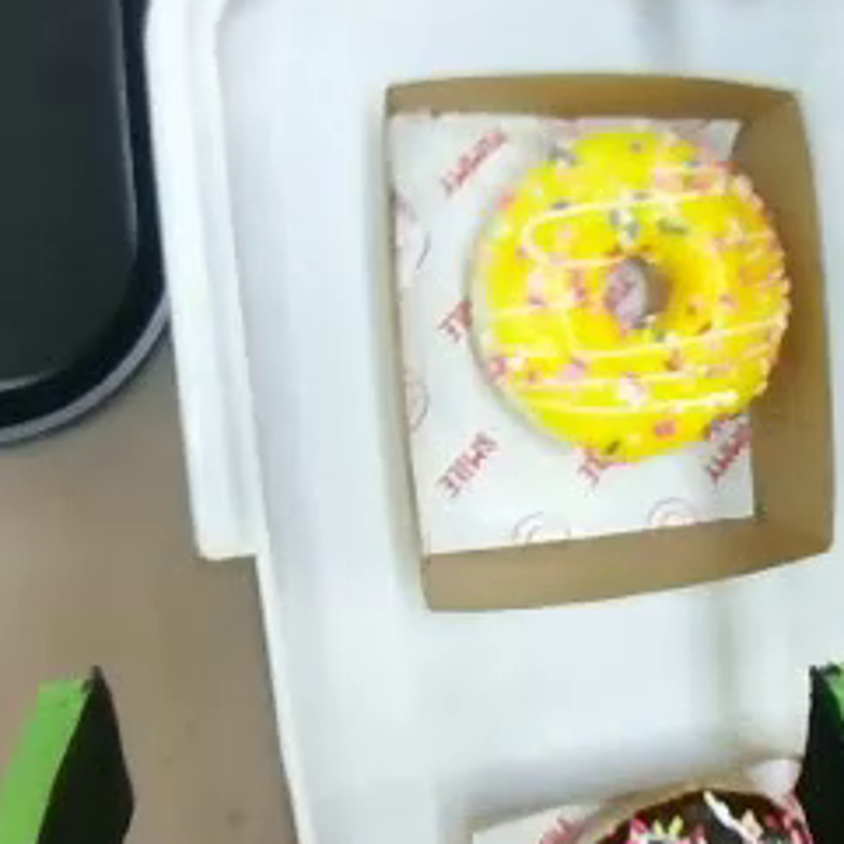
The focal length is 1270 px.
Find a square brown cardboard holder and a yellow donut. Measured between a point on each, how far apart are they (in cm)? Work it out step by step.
Square brown cardboard holder: at (796, 464), depth: about 38.1 cm
Yellow donut: at (632, 292), depth: about 35.3 cm
Gap across the image: about 7.4 cm
Depth gap = 38.1 - 35.3 = 2.8 cm
Total distance = sqrt(gap across the image^2 + depth gap^2) = sqrt(7.4^2 + 2.8^2) = 7.9 cm
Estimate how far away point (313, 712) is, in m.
0.34
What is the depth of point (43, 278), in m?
0.33
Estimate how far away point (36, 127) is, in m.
0.33
